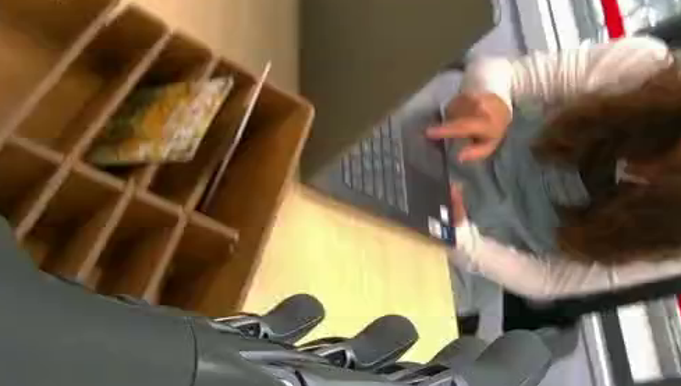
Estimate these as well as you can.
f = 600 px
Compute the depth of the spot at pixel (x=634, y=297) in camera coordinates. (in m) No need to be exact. 1.12 m.
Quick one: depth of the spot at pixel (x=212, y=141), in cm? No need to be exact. 31 cm.
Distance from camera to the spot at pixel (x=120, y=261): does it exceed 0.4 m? No.
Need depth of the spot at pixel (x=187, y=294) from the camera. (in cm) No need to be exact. 29 cm.
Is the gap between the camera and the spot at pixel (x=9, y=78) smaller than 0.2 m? No.
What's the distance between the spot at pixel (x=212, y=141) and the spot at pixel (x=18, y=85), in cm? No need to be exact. 11 cm.
